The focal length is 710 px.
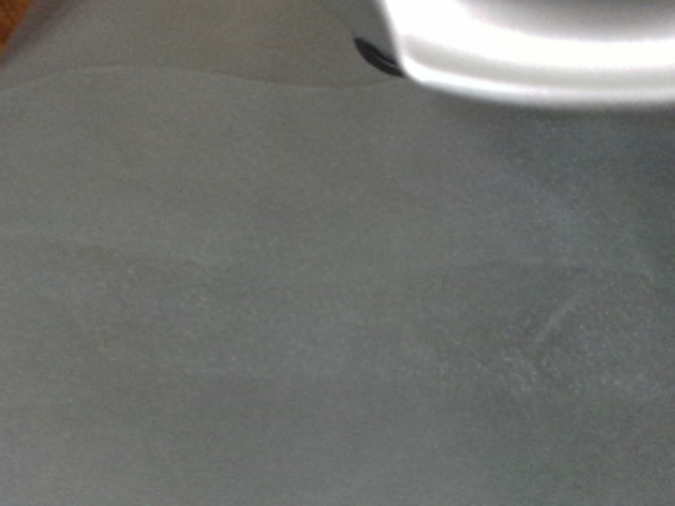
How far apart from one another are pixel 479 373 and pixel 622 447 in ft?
0.19

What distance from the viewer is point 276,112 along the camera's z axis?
1.292ft

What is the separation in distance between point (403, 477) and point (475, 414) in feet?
0.12

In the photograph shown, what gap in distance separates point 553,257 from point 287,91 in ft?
0.60

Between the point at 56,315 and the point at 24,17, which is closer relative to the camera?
the point at 56,315

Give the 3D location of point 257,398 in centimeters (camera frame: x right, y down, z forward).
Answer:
(-3.3, 6.1, 29.6)

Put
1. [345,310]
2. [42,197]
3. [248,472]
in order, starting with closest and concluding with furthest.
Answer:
[248,472], [345,310], [42,197]

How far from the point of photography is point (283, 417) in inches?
11.41

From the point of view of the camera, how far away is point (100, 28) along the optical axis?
18.30 inches

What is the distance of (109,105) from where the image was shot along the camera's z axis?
0.41 m

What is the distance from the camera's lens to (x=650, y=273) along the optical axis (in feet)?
0.96

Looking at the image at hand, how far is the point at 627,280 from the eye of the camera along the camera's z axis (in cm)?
29.1

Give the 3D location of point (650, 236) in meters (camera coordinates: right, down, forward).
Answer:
(0.135, -0.007, 0.303)

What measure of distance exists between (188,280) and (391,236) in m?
0.10

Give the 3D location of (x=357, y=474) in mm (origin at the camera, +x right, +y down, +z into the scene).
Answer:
(8, 84, 269)

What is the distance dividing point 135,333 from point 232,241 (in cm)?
6.3

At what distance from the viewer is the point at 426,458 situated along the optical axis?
0.873 feet

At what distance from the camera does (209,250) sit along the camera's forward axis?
0.34 meters

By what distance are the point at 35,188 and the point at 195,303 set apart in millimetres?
124

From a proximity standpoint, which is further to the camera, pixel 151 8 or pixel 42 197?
pixel 151 8

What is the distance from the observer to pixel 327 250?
33.3 cm

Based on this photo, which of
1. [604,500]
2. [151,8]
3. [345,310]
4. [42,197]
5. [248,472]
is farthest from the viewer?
[151,8]

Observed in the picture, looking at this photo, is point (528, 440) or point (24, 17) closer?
point (528, 440)
